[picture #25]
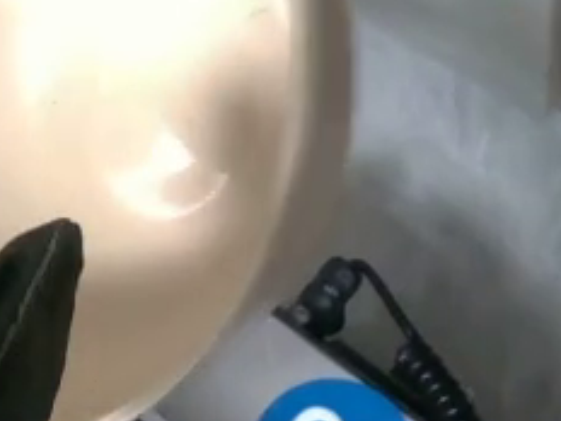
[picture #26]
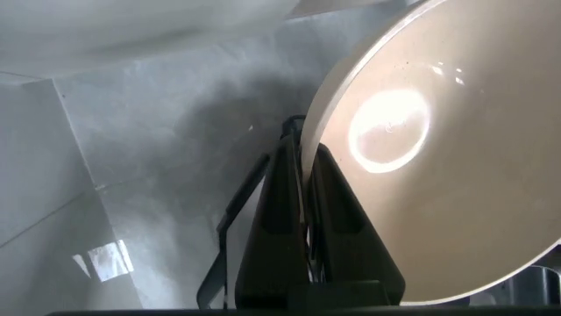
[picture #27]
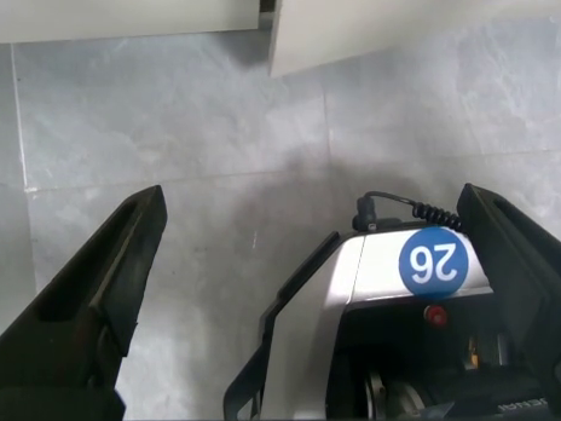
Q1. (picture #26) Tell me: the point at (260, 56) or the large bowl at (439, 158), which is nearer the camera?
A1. The large bowl at (439, 158)

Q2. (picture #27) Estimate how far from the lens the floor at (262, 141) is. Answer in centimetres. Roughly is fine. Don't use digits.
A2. Seventy-six centimetres

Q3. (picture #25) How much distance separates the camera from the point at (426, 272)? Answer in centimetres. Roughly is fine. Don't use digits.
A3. Sixty-eight centimetres

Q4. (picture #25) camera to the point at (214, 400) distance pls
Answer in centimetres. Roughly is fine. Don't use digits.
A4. Forty-six centimetres

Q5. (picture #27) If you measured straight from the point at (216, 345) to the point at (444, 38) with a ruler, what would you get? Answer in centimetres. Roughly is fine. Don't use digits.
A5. Seventy-five centimetres

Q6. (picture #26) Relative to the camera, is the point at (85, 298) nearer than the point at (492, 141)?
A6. Nope

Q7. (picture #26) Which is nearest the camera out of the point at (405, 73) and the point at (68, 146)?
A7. The point at (405, 73)

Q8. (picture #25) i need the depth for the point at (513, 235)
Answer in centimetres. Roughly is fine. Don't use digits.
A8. Sixty-seven centimetres

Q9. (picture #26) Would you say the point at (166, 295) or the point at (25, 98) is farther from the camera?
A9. The point at (166, 295)

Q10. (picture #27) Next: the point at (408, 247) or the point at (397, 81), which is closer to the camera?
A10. The point at (408, 247)

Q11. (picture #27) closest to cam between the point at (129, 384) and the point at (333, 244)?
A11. The point at (333, 244)

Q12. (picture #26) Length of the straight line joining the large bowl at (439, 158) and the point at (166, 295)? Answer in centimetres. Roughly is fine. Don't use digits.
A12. Seventy-five centimetres

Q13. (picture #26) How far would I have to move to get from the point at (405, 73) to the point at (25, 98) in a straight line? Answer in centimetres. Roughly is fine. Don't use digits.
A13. Sixty centimetres

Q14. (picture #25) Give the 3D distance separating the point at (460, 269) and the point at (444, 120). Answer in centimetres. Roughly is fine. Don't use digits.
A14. Fourteen centimetres

